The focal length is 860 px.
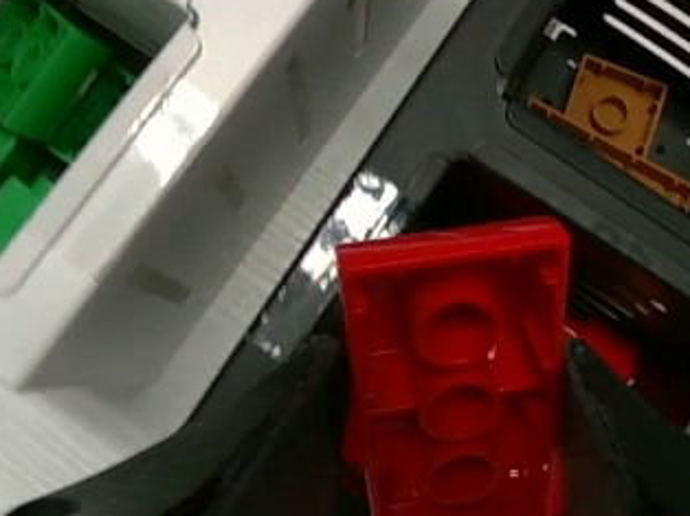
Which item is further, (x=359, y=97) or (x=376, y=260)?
(x=359, y=97)

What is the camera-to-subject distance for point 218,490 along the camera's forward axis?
0.09 metres

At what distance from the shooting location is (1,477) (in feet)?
1.01

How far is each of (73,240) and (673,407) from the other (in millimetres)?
137

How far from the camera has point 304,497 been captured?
126mm

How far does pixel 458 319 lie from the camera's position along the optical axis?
13.7 cm

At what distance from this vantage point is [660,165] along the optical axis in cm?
29.6

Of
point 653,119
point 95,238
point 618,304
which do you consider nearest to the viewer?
point 95,238

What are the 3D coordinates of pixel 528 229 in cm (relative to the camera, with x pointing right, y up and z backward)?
(2.9, 0.5, -13.4)

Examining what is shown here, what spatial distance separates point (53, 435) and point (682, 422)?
21.6cm

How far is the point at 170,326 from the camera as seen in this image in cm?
27.9

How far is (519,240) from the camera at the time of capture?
13.1 cm

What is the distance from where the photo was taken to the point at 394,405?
0.465 ft

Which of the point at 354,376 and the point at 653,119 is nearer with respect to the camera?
the point at 354,376

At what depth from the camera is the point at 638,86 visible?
0.948ft

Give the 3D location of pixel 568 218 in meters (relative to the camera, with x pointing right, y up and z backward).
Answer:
(0.050, 0.009, -0.187)

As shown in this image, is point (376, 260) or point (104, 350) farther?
point (104, 350)

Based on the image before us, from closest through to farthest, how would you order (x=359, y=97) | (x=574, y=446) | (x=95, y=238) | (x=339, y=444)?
(x=574, y=446) → (x=339, y=444) → (x=95, y=238) → (x=359, y=97)

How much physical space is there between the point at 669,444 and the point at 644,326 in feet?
0.42

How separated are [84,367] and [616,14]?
0.19m

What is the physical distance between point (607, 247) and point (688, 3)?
0.340 ft

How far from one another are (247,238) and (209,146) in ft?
0.35

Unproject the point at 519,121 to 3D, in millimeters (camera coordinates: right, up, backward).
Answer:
(39, 30, -189)
